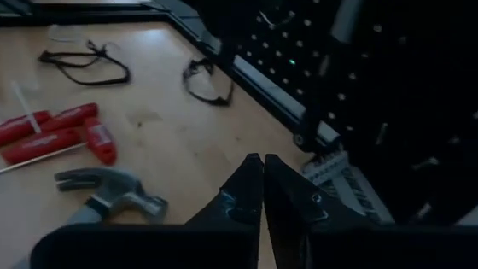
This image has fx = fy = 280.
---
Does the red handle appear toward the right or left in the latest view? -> left
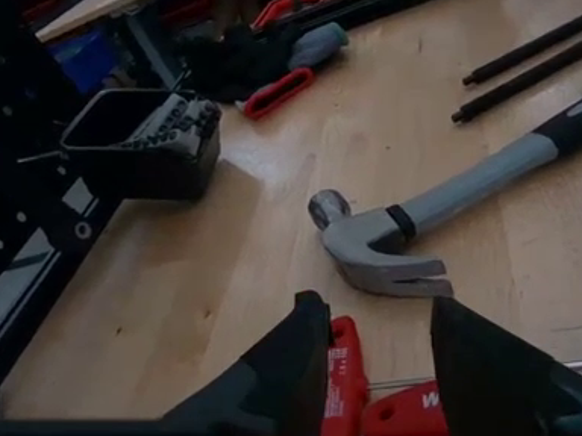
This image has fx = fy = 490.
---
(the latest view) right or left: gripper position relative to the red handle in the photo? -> left
